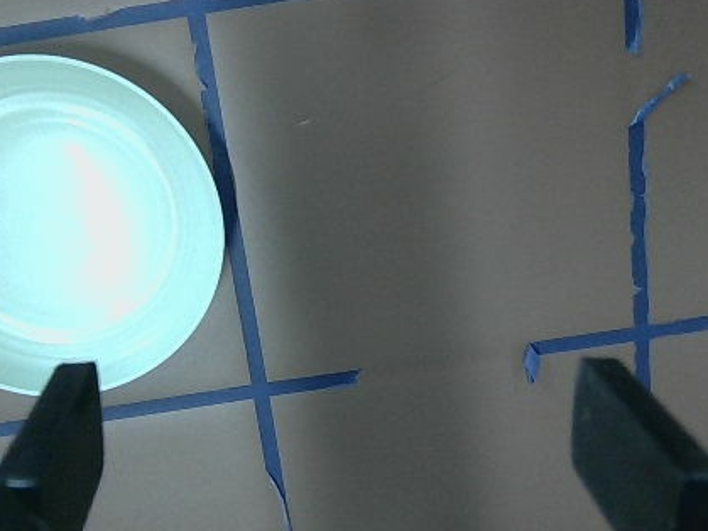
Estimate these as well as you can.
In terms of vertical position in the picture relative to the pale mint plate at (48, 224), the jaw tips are further down.
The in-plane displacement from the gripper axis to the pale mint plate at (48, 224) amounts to 15.1 cm left and 4.3 cm down.
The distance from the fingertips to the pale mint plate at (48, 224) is 33.1 cm.
